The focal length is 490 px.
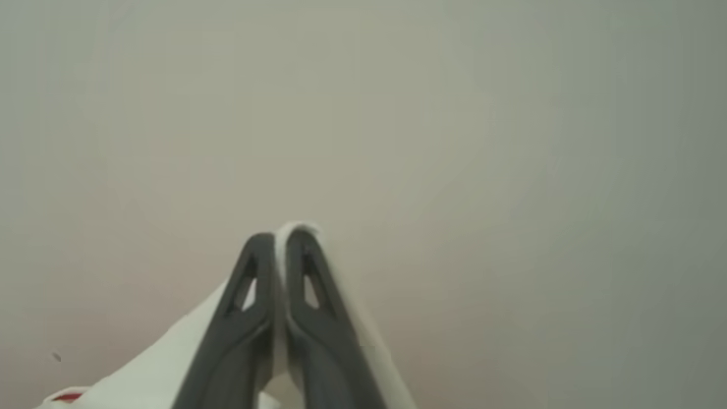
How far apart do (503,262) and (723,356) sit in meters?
0.172

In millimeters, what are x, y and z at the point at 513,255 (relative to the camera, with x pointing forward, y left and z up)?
(304, -88, -30)

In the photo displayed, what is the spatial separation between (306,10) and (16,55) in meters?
0.192

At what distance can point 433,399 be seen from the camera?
1.062 feet

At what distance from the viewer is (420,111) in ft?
0.957

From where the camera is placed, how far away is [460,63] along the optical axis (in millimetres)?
286

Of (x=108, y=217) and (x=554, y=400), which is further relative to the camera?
(x=554, y=400)

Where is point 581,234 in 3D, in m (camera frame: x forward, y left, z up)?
(0.313, -0.131, -0.018)

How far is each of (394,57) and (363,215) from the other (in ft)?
0.308

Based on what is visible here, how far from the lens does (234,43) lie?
280 millimetres

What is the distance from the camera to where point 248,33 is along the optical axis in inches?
10.96

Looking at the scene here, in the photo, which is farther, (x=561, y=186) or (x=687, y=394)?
(x=687, y=394)

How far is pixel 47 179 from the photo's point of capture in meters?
0.247

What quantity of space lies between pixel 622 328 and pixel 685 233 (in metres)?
0.070

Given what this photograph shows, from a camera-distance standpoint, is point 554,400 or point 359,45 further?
point 554,400

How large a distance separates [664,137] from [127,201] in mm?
310

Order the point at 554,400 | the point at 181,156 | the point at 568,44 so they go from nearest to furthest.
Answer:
the point at 181,156 < the point at 568,44 < the point at 554,400

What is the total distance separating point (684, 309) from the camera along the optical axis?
0.332m

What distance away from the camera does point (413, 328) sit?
11.92 inches

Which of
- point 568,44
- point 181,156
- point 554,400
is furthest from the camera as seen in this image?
point 554,400

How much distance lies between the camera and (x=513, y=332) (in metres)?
0.314

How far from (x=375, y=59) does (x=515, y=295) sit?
0.540 feet

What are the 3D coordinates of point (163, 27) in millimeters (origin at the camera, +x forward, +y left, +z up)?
(276, 120, 108)
